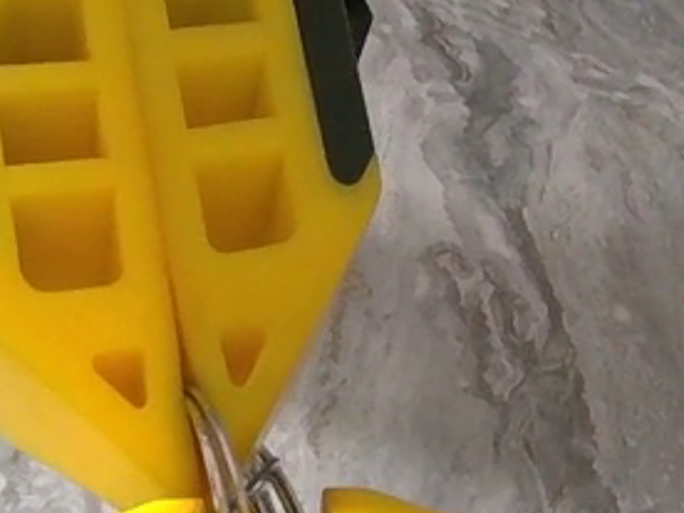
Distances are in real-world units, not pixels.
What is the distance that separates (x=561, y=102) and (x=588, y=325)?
0.19 metres

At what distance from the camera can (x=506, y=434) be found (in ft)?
1.63

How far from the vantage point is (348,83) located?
109mm

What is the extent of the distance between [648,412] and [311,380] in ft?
0.58

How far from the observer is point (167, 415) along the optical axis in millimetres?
97

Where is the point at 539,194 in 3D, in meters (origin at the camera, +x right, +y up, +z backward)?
(0.122, 0.040, -0.617)

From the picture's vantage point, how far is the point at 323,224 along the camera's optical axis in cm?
10.5

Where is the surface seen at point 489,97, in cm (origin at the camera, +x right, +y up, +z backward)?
(10.0, 11.0, -66.8)

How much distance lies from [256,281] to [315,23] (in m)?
0.03

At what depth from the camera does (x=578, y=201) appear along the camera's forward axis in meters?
0.62

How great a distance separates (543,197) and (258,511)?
0.54 metres

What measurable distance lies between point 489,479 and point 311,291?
1.300 ft

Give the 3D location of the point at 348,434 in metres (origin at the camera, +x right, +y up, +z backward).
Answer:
(0.002, -0.085, -0.478)

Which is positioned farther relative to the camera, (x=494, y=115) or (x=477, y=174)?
(x=494, y=115)

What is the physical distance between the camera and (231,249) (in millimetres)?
111

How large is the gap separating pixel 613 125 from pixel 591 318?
179 millimetres

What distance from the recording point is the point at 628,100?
699 millimetres

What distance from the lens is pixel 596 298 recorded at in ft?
1.87

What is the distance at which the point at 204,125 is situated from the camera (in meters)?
0.11
